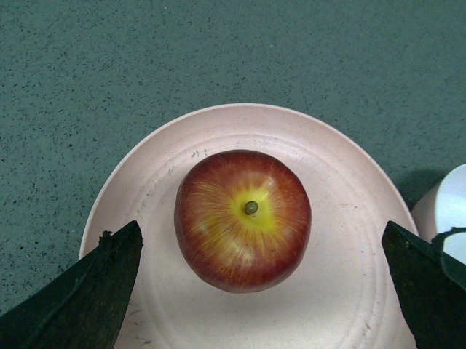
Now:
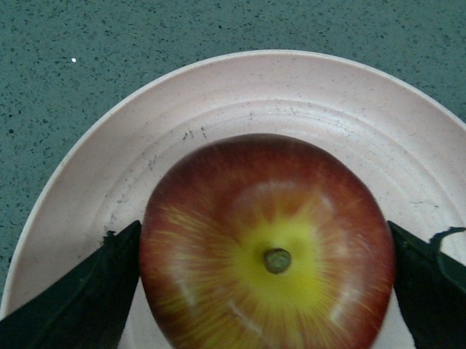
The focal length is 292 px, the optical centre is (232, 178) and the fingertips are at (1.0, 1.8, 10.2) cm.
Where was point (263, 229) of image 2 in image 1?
[244, 193]
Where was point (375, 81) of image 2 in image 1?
[316, 126]
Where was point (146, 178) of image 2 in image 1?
[166, 180]
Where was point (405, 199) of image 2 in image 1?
[337, 202]
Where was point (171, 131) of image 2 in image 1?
[184, 151]
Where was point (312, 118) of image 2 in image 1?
[277, 148]
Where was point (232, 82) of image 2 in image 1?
[226, 121]
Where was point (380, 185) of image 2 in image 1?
[320, 192]
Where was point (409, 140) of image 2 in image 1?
[338, 164]
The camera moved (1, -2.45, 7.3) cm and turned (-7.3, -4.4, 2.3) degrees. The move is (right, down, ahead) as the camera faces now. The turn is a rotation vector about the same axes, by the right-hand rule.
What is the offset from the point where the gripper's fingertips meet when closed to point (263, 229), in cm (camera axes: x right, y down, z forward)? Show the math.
Same point in image 1: (244, 193)
Lens distortion: small
With the camera's turn undone = (244, 193) rotated by (7.3, 4.4, -2.3) degrees = (266, 155)
Disparity in y = 155 - 229 = -74 px
Pixels from centre = 155 - 178 = -23 px
Depth = (focal length × move down - pixels from centre × move ahead) / disparity = (292 × (-2.45) - (-23) × 7.3) / (-74) = (-715.4 - (-167.9)) / (-74) = -547.5 / (-74) = 7.4 cm
Right of the camera = (x - centre x) × depth / focal length = (263 - 232) × 7.4 / 292 = 0.8 cm
Down from the camera = (y - centre y) × depth / focal length = (229 - 178) × 7.4 / 292 = 1.3 cm
From the fingertips = (right, down, depth) - fingertips = (0.8, 1.3, 7.4) - (1.0, 1.8, 10.2) = (-0.2, -0.5, -2.8) cm
Between the fingers? no
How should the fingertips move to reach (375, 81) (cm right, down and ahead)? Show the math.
Same point in image 1: (316, 126)
Lens distortion: small
With the camera's turn undone = (316, 126) rotated by (7.3, 4.4, -2.3) degrees = (341, 81)
Disparity in x = 341 - 375 = -34 px
Pixels from centre = 341 - 232 = 109 px
Depth = (focal length × move right - pixels from centre × move ahead) / disparity = (292 × 1 - 109 × 7.3) / (-34) = (292 - 795.7) / (-34) = -503.7 / (-34) = 14.8 cm
Right of the camera = (x - centre x) × depth / focal length = (375 - 232) × 14.8 / 292 = 7.2 cm
Down from the camera = (y - centre y) × depth / focal length = (81 - 178) × 14.8 / 292 = -4.9 cm
From the fingertips = (right, down, depth) - fingertips = (7.2, -4.9, 14.8) - (1.0, 1.8, 10.2) = (6.2, -6.7, 4.6) cm
Between the fingers? no
